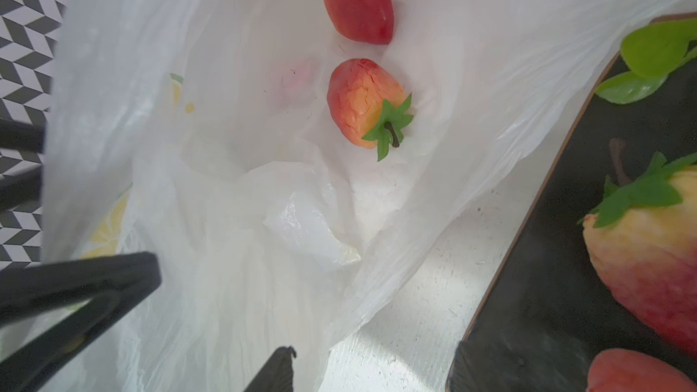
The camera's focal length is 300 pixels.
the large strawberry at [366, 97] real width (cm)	6.9
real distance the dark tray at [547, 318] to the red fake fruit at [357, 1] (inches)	8.9
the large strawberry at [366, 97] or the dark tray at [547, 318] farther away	large strawberry
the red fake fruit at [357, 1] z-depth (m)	0.226
